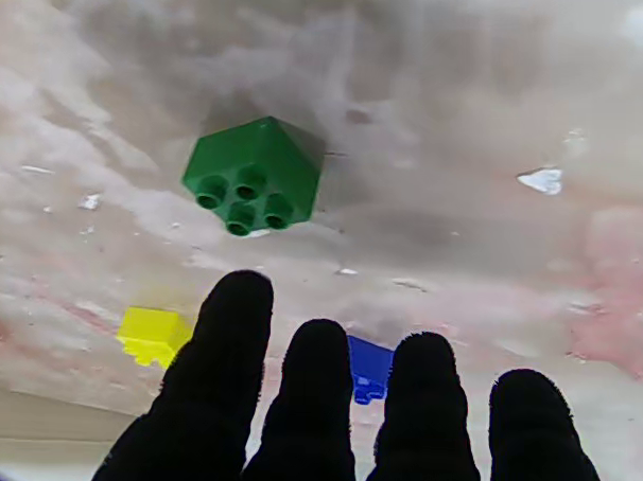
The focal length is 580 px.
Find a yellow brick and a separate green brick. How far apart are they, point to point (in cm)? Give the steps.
Yellow brick: at (155, 331), depth ≈ 32.5 cm
Separate green brick: at (249, 179), depth ≈ 17.5 cm
Offset across the image ≈ 10.0 cm
Depth offset = 32.5 - 17.5 = 15.0 cm
Straight-line distance = √(offset across the image² + depth offset²) = √(10.0² + 15.0²) = 18.0 cm
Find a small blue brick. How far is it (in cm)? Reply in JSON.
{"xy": [372, 359], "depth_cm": 30.0}
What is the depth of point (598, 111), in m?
0.154
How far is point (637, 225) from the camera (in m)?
0.186
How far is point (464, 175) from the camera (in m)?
0.185
